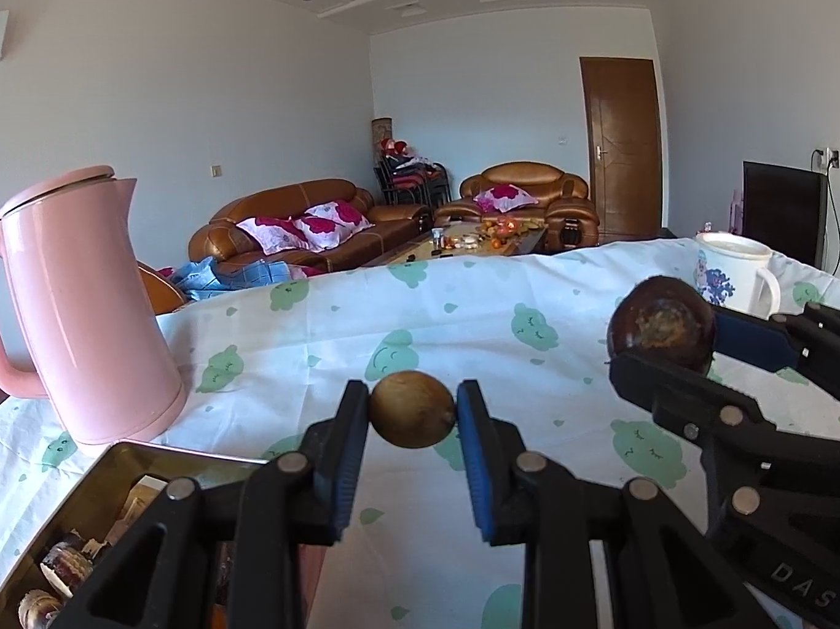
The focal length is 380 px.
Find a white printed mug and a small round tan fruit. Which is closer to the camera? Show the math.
White printed mug: at (731, 268), depth ~ 27.5 cm
Small round tan fruit: at (410, 409), depth ~ 10.8 cm
Compare the depths: 10.8 < 27.5
Closer: small round tan fruit
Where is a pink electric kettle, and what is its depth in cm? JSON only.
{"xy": [107, 370], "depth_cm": 21.9}
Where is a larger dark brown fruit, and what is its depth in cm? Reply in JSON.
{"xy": [667, 318], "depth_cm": 10.6}
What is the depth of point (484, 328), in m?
0.37
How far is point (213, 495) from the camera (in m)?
0.07
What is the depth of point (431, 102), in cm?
405.1
